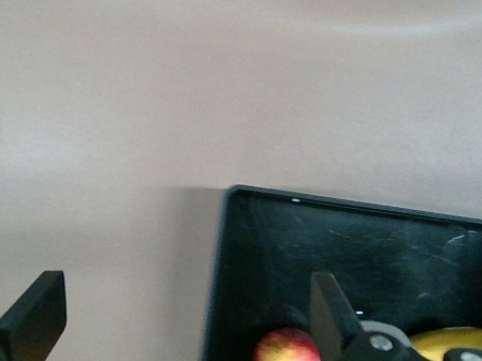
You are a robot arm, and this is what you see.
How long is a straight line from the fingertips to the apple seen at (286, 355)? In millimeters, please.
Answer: Approx. 251 millimeters
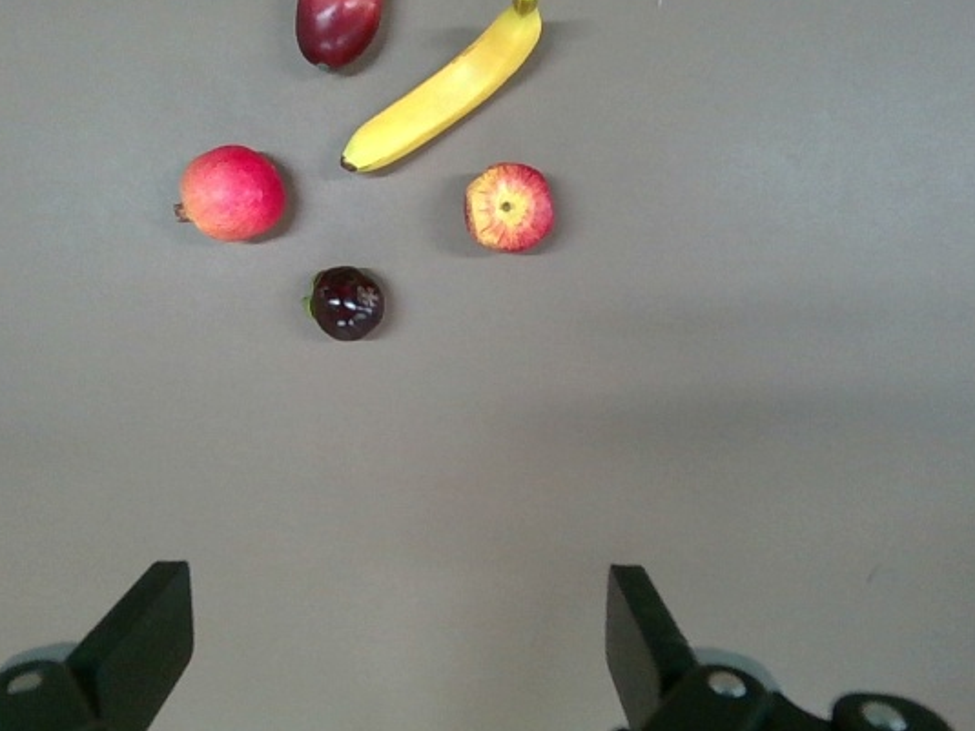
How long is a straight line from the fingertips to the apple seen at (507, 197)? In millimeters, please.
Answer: Approx. 410 millimeters
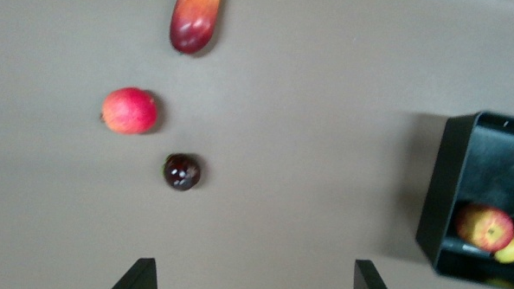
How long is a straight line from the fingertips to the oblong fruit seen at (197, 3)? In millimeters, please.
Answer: Approx. 444 millimeters
